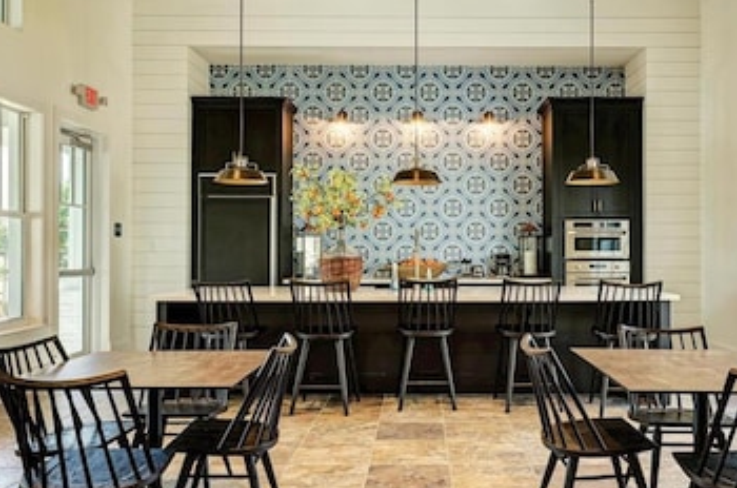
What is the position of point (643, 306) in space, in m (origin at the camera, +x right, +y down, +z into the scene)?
(2.00, 0.45, 5.37)

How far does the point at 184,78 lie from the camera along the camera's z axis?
7.84 m

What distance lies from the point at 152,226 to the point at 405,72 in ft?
10.3

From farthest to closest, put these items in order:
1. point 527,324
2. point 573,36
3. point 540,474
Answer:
point 573,36, point 527,324, point 540,474

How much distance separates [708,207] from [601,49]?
6.33ft

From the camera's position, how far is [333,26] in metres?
7.67

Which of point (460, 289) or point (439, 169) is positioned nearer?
point (460, 289)

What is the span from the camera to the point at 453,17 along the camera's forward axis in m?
7.56

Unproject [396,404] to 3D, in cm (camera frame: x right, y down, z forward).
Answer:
(22, 118, 552)

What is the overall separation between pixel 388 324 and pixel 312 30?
3.43 metres

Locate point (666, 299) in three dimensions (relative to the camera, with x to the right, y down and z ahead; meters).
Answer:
(2.13, 0.40, 5.25)

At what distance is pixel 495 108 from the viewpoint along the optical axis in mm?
8307

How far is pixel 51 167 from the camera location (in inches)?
247

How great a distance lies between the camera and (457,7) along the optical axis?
7563 millimetres

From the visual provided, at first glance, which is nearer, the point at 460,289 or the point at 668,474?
the point at 668,474

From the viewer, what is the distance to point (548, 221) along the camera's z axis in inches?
305

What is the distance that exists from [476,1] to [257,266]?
3.43 meters

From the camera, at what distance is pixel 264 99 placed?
7780 mm

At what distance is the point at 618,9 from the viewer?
7474mm

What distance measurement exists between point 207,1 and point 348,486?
5.62 m

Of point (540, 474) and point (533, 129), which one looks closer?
point (540, 474)

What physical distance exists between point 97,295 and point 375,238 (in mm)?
2869

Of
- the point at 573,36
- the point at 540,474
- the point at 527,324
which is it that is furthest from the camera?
the point at 573,36
